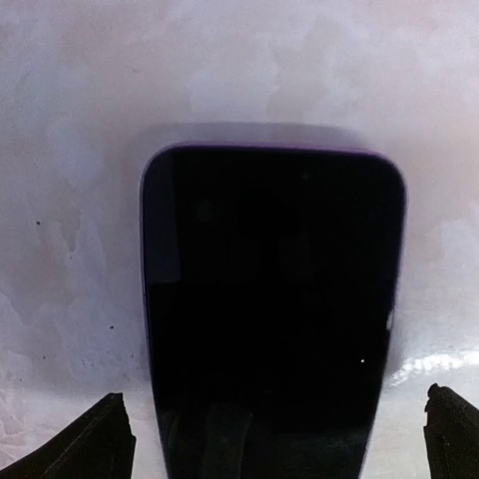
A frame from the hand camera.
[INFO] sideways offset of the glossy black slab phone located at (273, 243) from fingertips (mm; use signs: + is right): -1
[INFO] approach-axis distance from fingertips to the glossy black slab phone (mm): 21
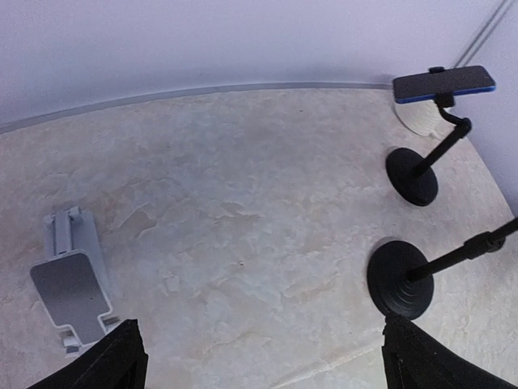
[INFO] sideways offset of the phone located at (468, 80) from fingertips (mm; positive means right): 274
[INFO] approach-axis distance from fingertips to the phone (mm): 258
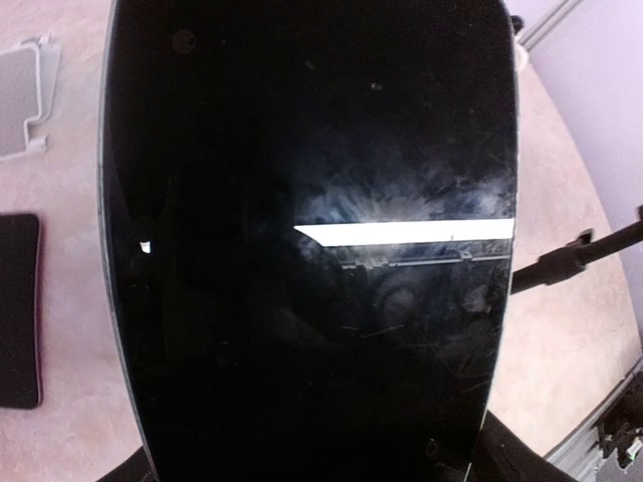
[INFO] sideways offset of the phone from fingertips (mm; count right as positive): -232
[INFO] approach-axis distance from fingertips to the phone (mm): 124
